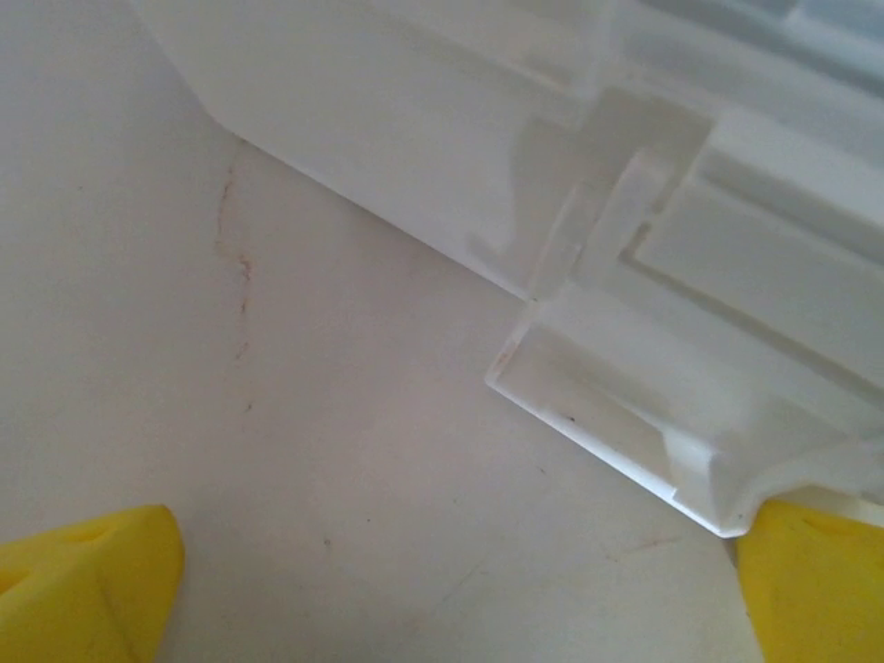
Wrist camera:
Robot, how far up or down in your own frame do you need to shift to line up with the latch seen at (608, 402)?
Approximately 1.7 cm up.
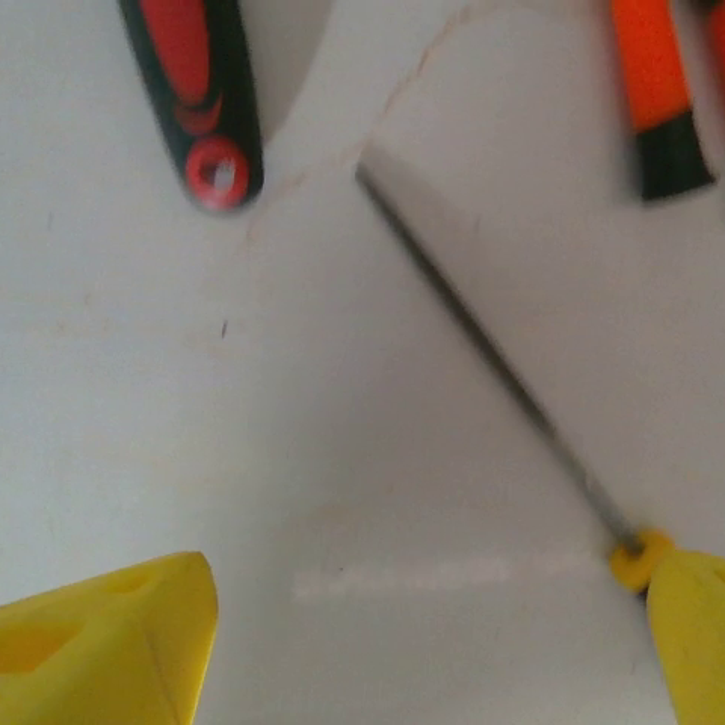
Robot, how far up or down in your own frame do you need to shift to line up with the screwdriver seen at (497, 370)?
Approximately 1.1 cm up.
